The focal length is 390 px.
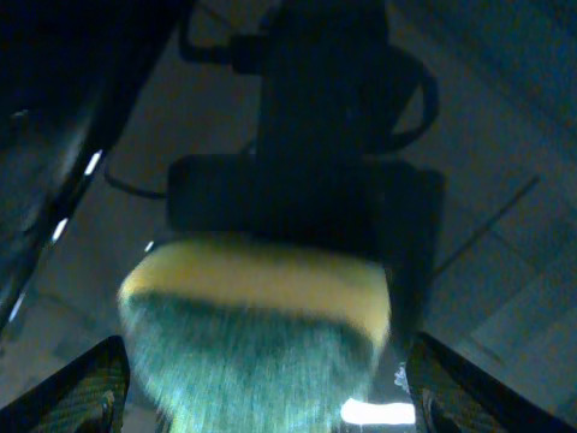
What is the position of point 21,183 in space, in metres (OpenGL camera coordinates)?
(-0.052, 0.006, -0.072)

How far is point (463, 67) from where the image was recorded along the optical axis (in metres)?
0.08

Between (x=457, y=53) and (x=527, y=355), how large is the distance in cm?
8.0

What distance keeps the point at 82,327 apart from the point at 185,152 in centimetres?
6.2

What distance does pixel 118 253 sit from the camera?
10.0cm

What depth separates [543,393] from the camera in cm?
11.0

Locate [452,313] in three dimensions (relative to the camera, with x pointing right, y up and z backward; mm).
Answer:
(42, -25, -102)

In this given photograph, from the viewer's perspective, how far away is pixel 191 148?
8.9 centimetres

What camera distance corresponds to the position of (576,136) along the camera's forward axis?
85 millimetres

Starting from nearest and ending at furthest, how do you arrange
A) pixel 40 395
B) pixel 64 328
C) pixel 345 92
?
pixel 40 395 < pixel 345 92 < pixel 64 328

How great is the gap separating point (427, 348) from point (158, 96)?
0.267ft

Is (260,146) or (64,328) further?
(64,328)

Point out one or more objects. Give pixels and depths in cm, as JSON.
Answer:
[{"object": "yellow-and-green sponge", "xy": [259, 315], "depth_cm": 8.0}]

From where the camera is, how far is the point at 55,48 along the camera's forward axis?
0.196 ft

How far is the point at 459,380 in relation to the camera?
2.89 inches

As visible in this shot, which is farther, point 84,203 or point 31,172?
point 84,203

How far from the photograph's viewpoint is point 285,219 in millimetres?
94

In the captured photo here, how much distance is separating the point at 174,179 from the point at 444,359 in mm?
71
